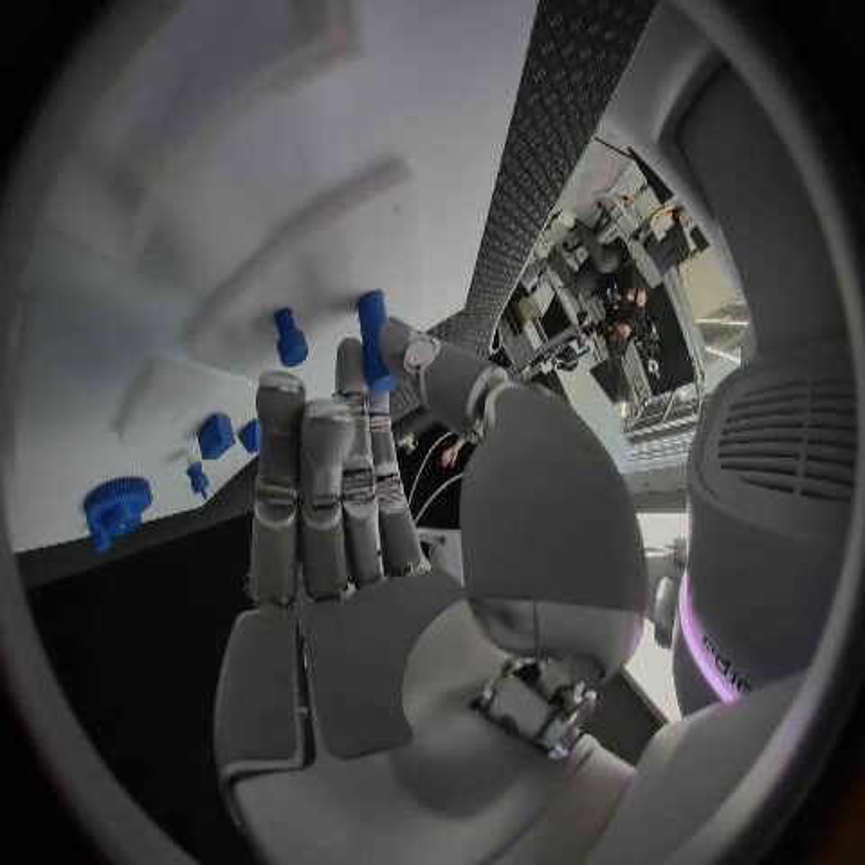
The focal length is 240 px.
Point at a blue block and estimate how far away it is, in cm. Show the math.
Location: (215, 437)
Edges: (216, 413), (216, 458)
Span in pixels = 458 - 413 = 45 px
True span: about 2.2 cm
Depth = focal length * true span / span in pixels = 240 * 2.2 / 45 = 11.7 cm
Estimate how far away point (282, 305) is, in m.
0.093
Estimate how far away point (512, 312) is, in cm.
110.9
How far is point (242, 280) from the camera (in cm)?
7.0
